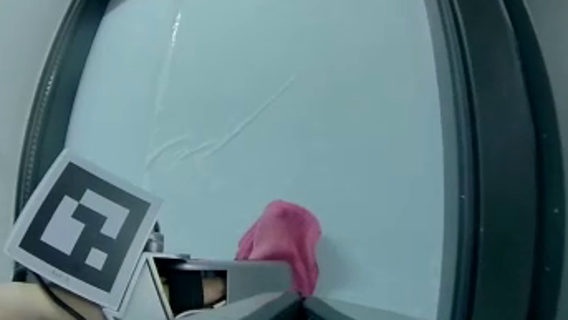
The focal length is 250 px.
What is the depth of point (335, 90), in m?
0.26
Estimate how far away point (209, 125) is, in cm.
31.4
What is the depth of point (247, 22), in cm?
32.3
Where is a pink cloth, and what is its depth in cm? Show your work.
Position in the image: (287, 232)
Edge pixels: (254, 224), (315, 258)
Size in the image = sqrt((315 - 254)**2 + (258 - 224)**2) = 70 px
True size ~ 6.4 cm
Distance from the camera = focal length * true size / size in the image = 250 * 6.4 / 70 = 22.9 cm
